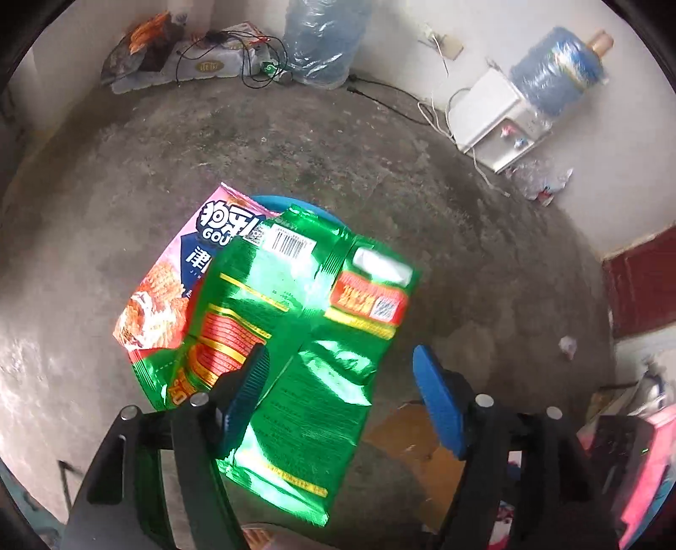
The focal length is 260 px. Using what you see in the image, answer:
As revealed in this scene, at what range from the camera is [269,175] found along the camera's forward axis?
1.716 feet

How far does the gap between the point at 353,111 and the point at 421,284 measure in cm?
56.9

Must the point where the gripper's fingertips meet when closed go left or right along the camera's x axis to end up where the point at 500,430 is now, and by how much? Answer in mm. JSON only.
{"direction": "right", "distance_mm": 49}

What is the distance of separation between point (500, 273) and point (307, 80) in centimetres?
88.4

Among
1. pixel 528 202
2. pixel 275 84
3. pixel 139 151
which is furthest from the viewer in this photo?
pixel 528 202

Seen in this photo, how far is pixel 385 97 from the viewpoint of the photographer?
0.790 meters

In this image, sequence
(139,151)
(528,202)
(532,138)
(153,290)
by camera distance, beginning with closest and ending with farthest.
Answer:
1. (153,290)
2. (139,151)
3. (532,138)
4. (528,202)

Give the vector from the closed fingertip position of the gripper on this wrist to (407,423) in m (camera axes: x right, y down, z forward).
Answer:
(0.126, 0.218, 0.290)

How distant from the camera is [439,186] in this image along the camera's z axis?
2.365ft

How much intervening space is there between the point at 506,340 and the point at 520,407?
25.0cm

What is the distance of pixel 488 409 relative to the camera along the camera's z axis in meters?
0.070

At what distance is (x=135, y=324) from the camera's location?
0.620 feet

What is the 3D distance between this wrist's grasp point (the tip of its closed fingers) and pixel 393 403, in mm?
430

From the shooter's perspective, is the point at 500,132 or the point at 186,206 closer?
the point at 186,206

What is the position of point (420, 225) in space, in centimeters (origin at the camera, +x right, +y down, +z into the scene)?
(21.2, -15.5, 63.9)

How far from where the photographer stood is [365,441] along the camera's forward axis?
0.444 meters

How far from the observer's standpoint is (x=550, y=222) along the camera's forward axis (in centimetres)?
107.9

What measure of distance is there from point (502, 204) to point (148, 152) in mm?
1181

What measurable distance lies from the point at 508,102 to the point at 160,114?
3.558 feet

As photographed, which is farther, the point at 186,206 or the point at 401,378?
the point at 401,378

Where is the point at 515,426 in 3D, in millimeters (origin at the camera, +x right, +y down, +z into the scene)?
(58, 47, 62)

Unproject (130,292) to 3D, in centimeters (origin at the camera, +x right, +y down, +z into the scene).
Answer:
(-37.4, 1.3, 35.9)

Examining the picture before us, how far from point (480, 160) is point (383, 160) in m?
0.563

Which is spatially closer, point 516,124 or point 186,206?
point 186,206

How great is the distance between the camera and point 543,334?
77.3 centimetres

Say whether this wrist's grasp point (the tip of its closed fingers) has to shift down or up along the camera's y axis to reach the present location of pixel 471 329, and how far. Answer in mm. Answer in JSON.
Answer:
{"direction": "down", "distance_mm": 81}

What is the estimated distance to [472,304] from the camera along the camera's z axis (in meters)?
0.638
